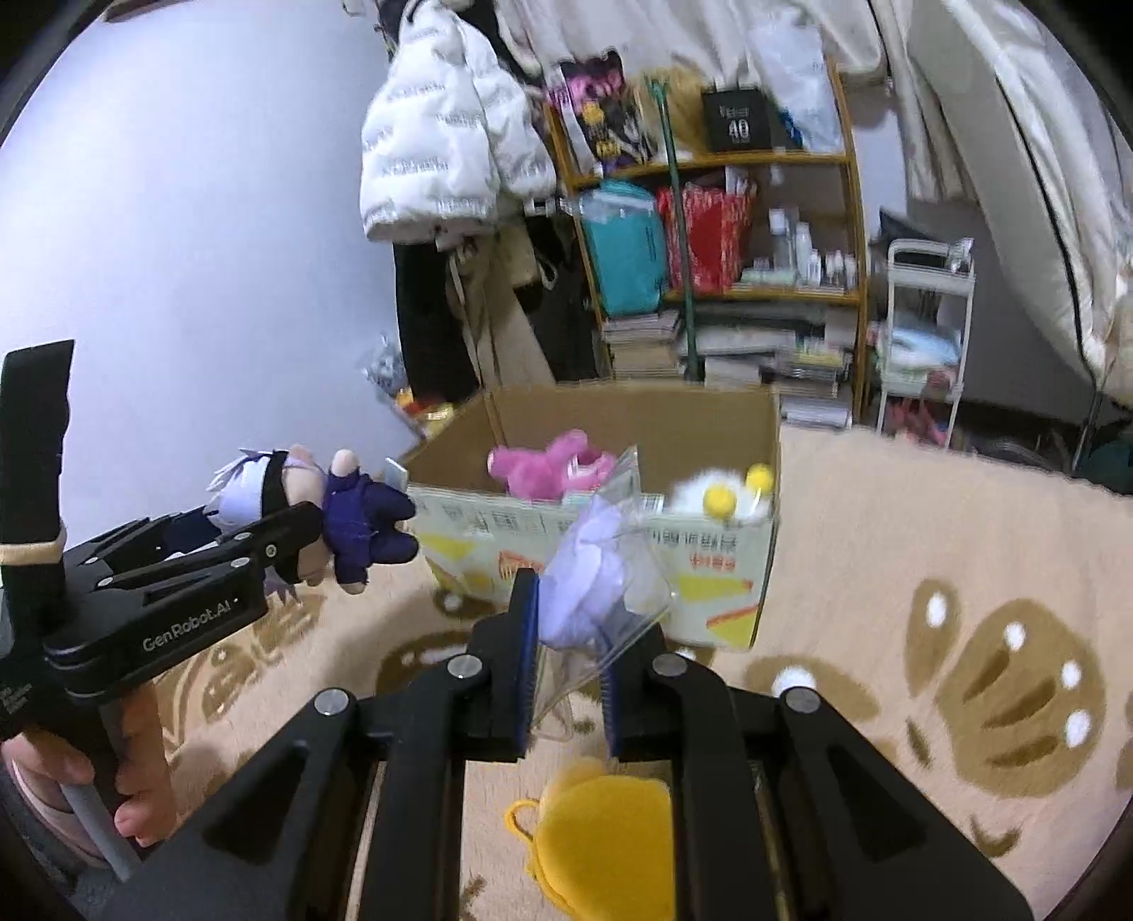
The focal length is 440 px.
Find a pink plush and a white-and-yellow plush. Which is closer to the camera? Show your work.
Pink plush: at (553, 464), depth ≈ 35.0 cm
White-and-yellow plush: at (723, 496), depth ≈ 19.1 cm
Comparison: 19.1 < 35.0
Closer: white-and-yellow plush
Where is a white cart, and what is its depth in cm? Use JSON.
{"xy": [921, 340], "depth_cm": 65.5}
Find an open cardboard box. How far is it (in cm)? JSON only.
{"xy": [737, 439], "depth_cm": 31.4}
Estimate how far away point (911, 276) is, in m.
0.553
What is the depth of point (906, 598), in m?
0.231
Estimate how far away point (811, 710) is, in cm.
5.8
